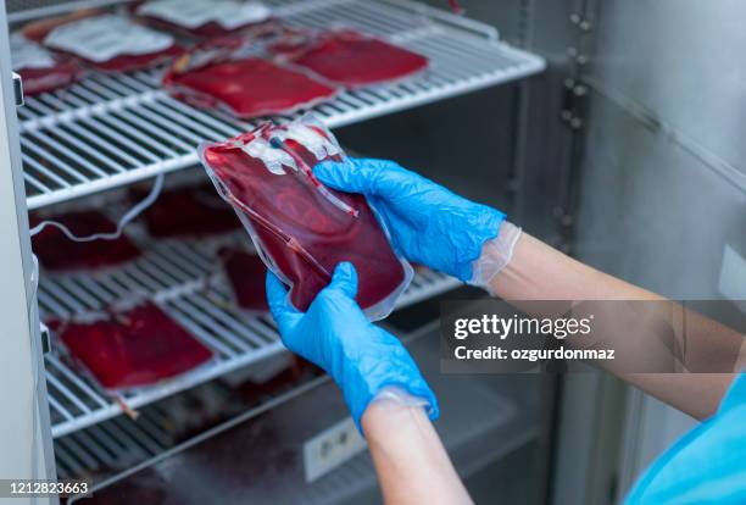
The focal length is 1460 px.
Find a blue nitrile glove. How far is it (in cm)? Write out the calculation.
Pixel: (418, 212)
Endpoints: (328, 161), (479, 249)
Apparent size = √((479 − 328)² + (249 − 161)²) = 175 px
Physical size ≈ 14.7 cm
Distance from the camera = focal length × physical size / apparent size = 1460 × 14.7 / 175 = 122.6 cm
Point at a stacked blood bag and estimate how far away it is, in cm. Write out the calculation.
Pixel: (131, 347)
Endpoints: (60, 339), (211, 354)
Apparent size = √((211 − 60)² + (354 − 339)²) = 152 px
Physical size ≈ 15.2 cm
Distance from the camera = focal length × physical size / apparent size = 1460 × 15.2 / 152 = 146.0 cm
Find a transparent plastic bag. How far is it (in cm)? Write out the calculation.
Pixel: (306, 215)
Endpoints: (233, 139), (391, 308)
Apparent size = √((391 − 233)² + (308 − 139)²) = 231 px
Physical size ≈ 19.1 cm
Distance from the camera = focal length × physical size / apparent size = 1460 × 19.1 / 231 = 120.7 cm
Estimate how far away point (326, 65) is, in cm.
149.5
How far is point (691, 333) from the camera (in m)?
1.20
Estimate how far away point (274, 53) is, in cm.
155.2
